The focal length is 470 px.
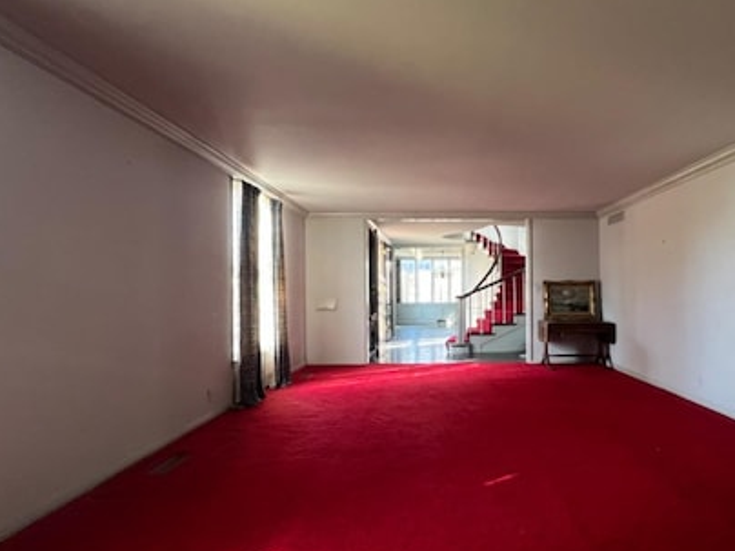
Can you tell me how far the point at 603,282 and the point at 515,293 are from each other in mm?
1841

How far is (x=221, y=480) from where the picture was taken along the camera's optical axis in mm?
3251

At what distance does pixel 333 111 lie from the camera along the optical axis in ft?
10.9

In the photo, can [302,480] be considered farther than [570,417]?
No

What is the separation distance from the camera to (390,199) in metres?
6.47

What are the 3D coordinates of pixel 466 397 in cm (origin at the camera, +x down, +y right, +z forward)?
(139, 117, 517)

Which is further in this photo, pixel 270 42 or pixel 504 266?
pixel 504 266

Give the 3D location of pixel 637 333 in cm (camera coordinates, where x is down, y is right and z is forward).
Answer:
(80, 374, 587)

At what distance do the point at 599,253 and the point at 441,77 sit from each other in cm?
559

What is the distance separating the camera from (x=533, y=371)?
651 centimetres

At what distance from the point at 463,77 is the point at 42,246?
2490 millimetres

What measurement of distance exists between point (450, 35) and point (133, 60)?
5.74 feet

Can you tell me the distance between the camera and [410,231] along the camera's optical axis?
38.0 ft

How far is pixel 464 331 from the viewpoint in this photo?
9.62 m

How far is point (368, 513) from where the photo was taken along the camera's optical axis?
103 inches

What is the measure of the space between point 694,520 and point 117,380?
3.62 meters

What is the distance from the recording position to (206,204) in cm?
469

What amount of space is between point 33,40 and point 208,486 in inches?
104

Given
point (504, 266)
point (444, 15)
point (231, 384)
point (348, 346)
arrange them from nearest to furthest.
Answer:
point (444, 15), point (231, 384), point (348, 346), point (504, 266)

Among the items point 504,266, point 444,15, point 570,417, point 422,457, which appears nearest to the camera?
point 444,15

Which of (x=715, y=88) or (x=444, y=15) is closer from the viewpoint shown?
(x=444, y=15)

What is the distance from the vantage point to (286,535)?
247 centimetres

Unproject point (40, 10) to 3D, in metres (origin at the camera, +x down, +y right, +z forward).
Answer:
(-1.19, -1.42, 2.41)
